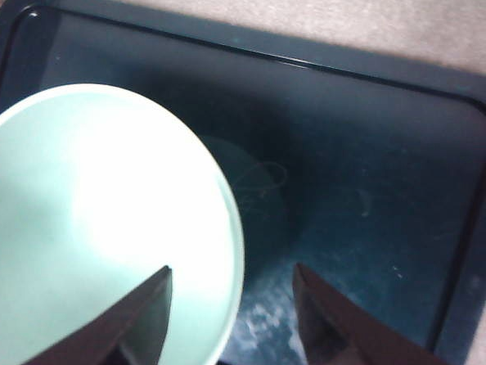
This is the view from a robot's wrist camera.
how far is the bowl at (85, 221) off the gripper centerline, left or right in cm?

7.4 to the left

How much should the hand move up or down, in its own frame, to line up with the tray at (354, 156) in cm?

2.7 up

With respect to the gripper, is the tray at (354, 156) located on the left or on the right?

right

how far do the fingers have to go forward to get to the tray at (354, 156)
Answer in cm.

4.9

